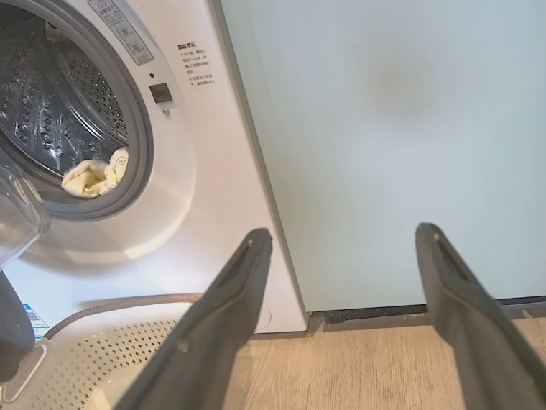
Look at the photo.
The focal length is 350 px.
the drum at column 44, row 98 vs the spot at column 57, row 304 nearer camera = the drum at column 44, row 98
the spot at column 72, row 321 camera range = 26.6 inches
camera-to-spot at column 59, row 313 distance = 29.8 inches
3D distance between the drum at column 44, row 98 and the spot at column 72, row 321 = 14.7 inches
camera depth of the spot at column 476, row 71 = 13.9 inches
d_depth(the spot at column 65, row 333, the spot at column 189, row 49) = 10.6 inches
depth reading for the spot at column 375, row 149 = 16.9 inches
